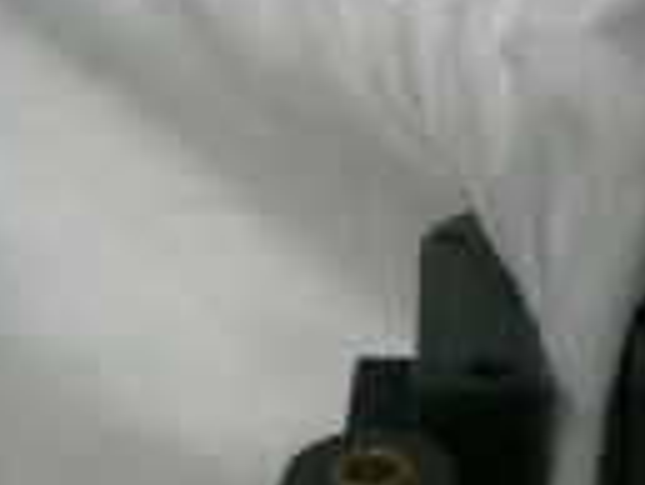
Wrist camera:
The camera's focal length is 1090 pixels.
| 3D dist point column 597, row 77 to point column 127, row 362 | 7.1 cm |
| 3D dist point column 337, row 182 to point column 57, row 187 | 4.2 cm |
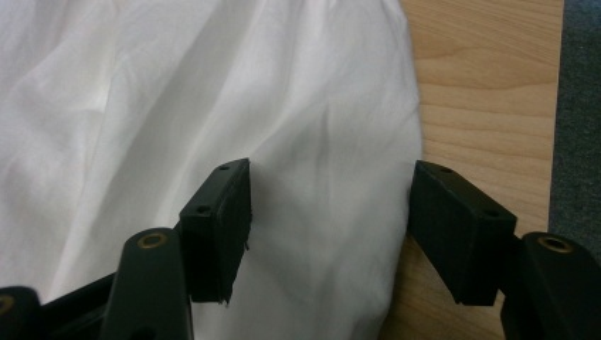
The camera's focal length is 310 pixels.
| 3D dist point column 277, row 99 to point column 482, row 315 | 10.6 cm |
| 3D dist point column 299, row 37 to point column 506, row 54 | 9.5 cm |
